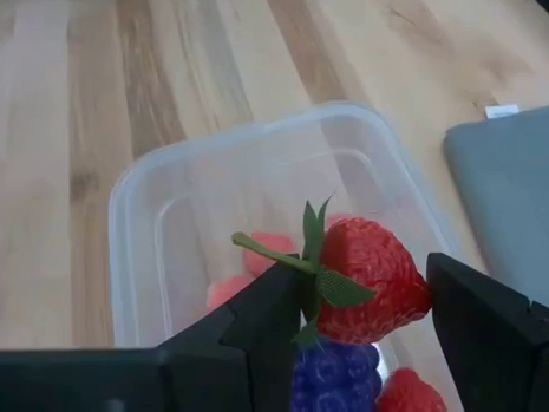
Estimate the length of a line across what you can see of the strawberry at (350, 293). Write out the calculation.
True span ≈ 3.9 cm
Endpoints: (303, 220), (380, 338)
Apparent span = √((380 - 303)² + (338 - 220)²) = 141 px
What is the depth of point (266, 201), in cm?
24.8
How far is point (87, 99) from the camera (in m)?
0.294
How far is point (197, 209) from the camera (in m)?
0.246
